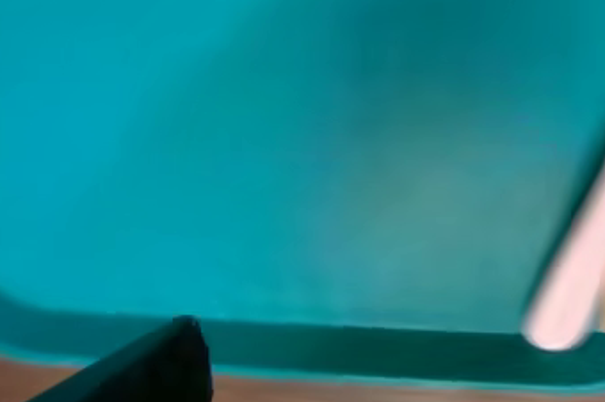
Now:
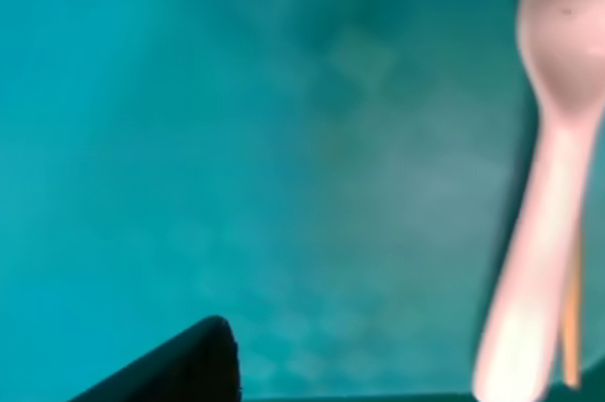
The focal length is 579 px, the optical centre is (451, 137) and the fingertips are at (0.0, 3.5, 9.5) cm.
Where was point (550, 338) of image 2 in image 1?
[598, 294]
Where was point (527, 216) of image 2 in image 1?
[603, 183]
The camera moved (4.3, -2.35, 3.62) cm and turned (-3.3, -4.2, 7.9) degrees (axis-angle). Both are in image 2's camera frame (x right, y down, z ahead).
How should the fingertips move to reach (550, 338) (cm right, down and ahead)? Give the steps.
In image 1: (598, 294)
Lens distortion: small
Without the rotation = (598, 294) rotated by (3.3, 4.2, -7.9) degrees = (660, 237)
Disparity in x = 660 − 550 = 110 px
Pixels from centre = 660 − 451 = 209 px
Depth = (focal length × move right − pixels from centre × move ahead) ÷ disparity = (579 × 4.3 − 209 × 3.62) ÷ 110 = (2489.7 − 756.58) ÷ 110 = 1733.12 ÷ 110 = 15.8 cm
Right of the camera = (x − centre x) × depth ÷ focal length = (550 − 451) × 15.8 ÷ 579 = 2.7 cm
Down from the camera = (y − centre y) × depth ÷ focal length = (338 − 137) × 15.8 ÷ 579 = 5.5 cm
Offset = (right, down, depth) − fingertips = (2.7, 5.5, 15.8) − (0.0, 3.5, 9.5) = (2.7, 2.0, 6.3) cm
Between the fingers? no
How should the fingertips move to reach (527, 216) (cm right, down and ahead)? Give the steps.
In image 1: (603, 183)
Lens distortion: small
Without the rotation = (603, 183) rotated by (3.3, 4.2, -7.9) degrees = (652, 126)
Disparity in x = 652 − 527 = 125 px
Pixels from centre = 652 − 451 = 201 px
Depth = (focal length × move right − pixels from centre × move ahead) ÷ disparity = (579 × 4.3 − 201 × 3.62) ÷ 125 = (2489.7 − 727.62) ÷ 125 = 1762.08 ÷ 125 = 14.1 cm
Right of the camera = (x − centre x) × depth ÷ focal length = (527 − 451) × 14.1 ÷ 579 = 1.9 cm
Down from the camera = (y − centre y) × depth ÷ focal length = (216 − 137) × 14.1 ÷ 579 = 1.9 cm
Offset = (right, down, depth) − fingertips = (1.9, 1.9, 14.1) − (0.0, 3.5, 9.5) = (1.9, -1.6, 4.6) cm
Between the fingers? no
